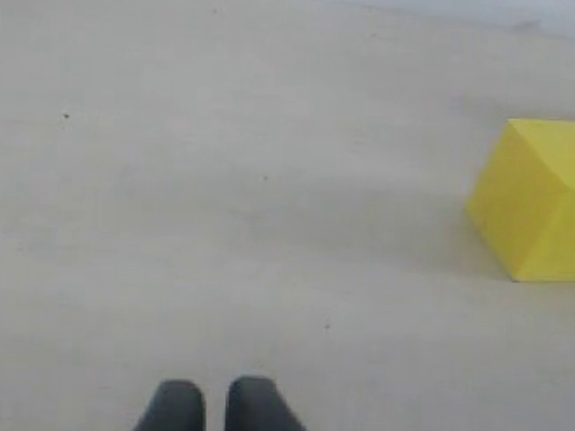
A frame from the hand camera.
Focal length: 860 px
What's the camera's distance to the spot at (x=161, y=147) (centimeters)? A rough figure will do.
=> 47
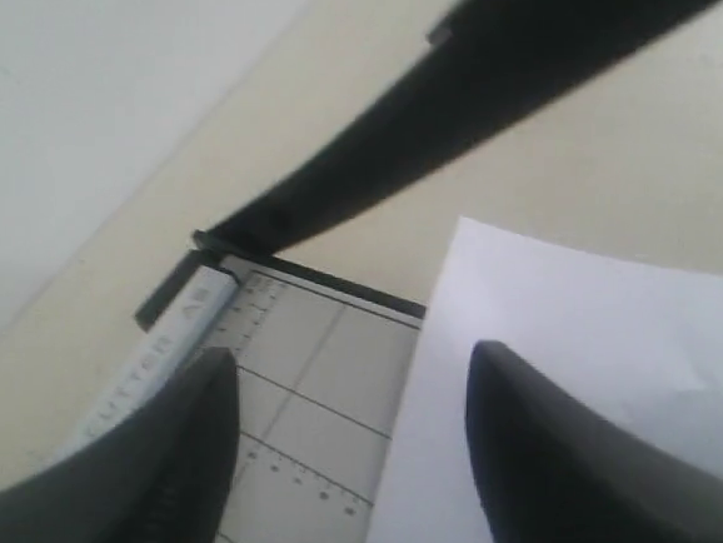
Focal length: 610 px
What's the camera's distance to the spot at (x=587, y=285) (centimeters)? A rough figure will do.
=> 23
